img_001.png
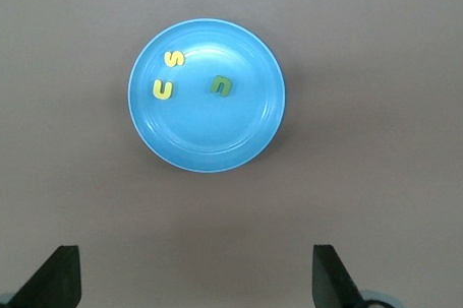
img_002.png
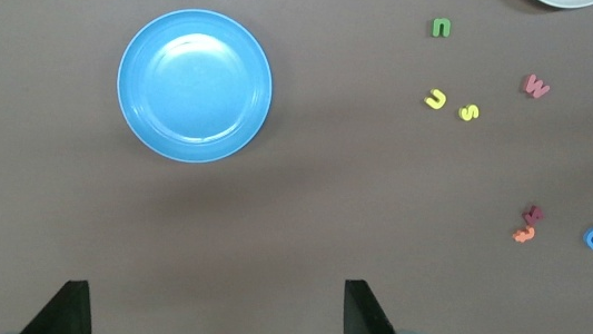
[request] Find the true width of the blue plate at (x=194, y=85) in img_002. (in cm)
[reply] 19.8 centimetres
